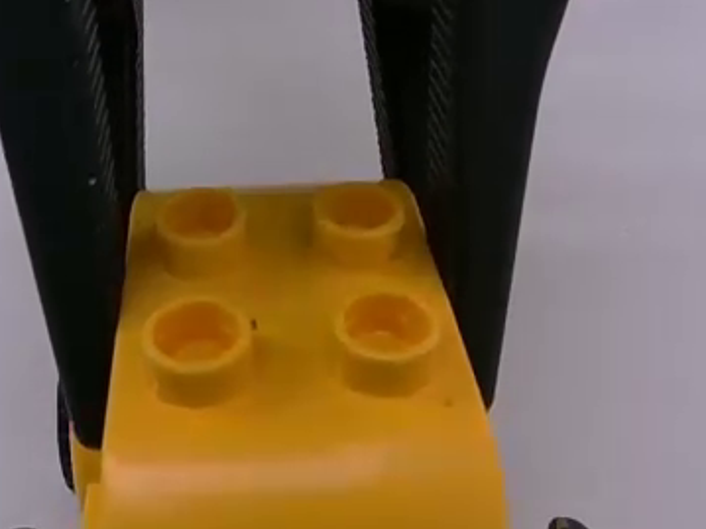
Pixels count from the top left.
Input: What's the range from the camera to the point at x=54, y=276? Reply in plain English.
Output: The estimated depth of the point at x=54, y=276 from the camera is 2.8 inches.
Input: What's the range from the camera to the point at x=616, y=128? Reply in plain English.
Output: The estimated depth of the point at x=616, y=128 from the camera is 8.7 inches.
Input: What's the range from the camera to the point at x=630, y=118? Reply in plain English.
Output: The estimated depth of the point at x=630, y=118 from the camera is 8.9 inches.
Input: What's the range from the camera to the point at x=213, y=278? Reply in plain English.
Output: The estimated depth of the point at x=213, y=278 from the camera is 3.1 inches.
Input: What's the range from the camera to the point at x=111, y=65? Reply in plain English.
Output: The estimated depth of the point at x=111, y=65 from the camera is 3.3 inches.
